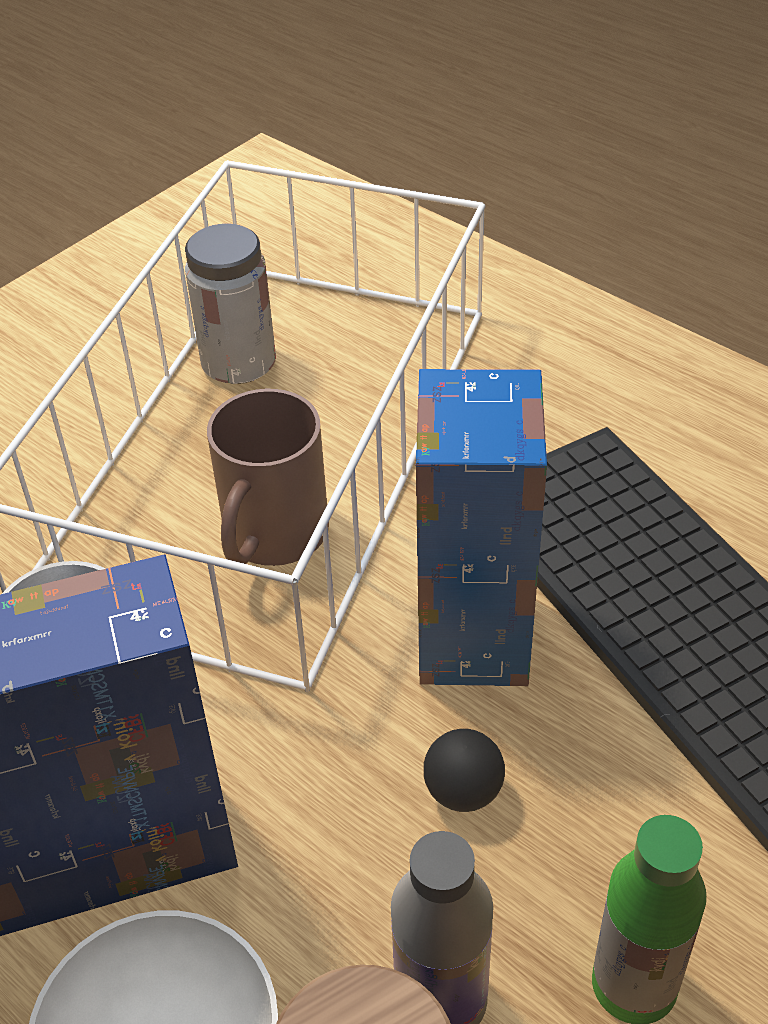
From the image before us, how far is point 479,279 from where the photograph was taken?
1.095m

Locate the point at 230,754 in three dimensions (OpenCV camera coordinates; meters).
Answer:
(-0.096, 0.152, 0.833)

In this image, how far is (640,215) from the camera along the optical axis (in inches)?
105.03

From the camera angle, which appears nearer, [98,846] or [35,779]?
[35,779]

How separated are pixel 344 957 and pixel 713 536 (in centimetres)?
38.9

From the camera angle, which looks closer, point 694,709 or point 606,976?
point 606,976

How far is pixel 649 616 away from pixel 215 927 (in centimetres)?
34.9

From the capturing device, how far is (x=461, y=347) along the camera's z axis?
108.6 cm

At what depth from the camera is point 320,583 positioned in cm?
92.7

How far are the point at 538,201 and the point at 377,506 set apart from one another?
73.73 inches

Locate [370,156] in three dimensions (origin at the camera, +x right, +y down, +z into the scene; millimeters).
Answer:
(-29, -759, 2846)

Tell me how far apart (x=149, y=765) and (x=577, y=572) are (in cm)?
34.7

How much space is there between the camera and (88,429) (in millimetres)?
1043

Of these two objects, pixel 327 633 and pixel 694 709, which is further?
pixel 327 633

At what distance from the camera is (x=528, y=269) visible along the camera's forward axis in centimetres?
116.9

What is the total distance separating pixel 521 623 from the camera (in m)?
0.815

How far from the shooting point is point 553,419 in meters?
1.035
